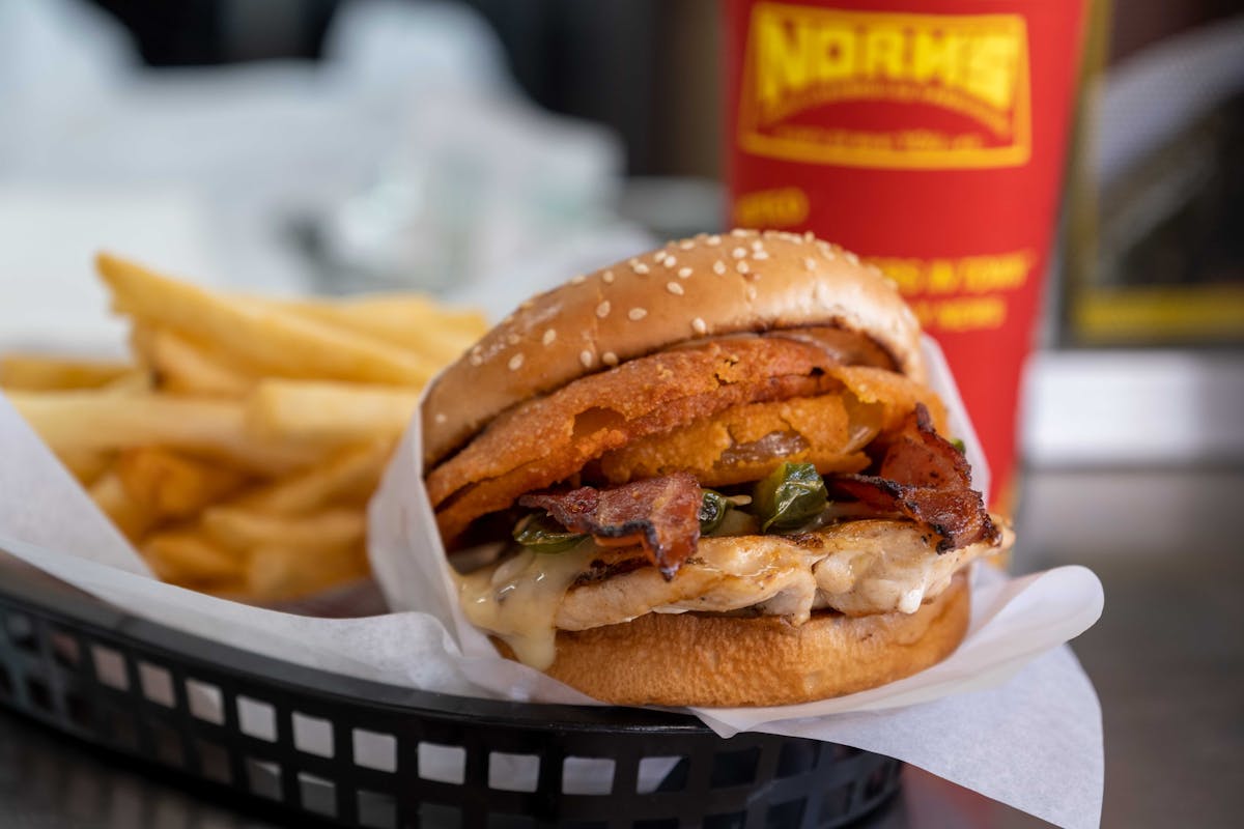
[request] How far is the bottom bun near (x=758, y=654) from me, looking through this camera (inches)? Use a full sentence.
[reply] The range from the camera to the bottom bun near (x=758, y=654) is 15.6 in.
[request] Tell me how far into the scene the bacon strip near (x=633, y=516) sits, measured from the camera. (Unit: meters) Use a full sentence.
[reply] The z-distance from the camera to the bacon strip near (x=633, y=516) is 0.385 m.
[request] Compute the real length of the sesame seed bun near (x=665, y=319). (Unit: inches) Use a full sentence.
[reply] The estimated length of the sesame seed bun near (x=665, y=319) is 4.1 in.
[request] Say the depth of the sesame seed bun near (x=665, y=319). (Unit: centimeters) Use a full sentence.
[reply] The distance from the camera to the sesame seed bun near (x=665, y=319) is 41.7 cm.
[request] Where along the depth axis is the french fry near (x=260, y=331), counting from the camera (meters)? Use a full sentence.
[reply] The range from the camera to the french fry near (x=260, y=331) is 0.496 m.
